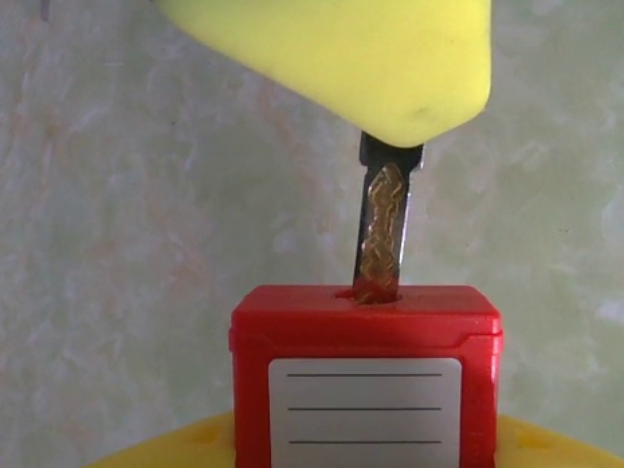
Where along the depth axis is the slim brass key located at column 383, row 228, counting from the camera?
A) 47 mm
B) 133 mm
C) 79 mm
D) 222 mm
C
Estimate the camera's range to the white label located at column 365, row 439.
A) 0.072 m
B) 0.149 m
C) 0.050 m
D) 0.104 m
A
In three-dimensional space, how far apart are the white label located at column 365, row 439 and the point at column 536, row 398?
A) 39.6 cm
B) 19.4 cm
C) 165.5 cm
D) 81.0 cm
B
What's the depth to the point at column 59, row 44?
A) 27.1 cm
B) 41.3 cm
B
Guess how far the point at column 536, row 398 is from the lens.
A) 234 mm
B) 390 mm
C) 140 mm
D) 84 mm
A
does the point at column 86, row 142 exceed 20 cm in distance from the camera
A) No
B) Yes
B
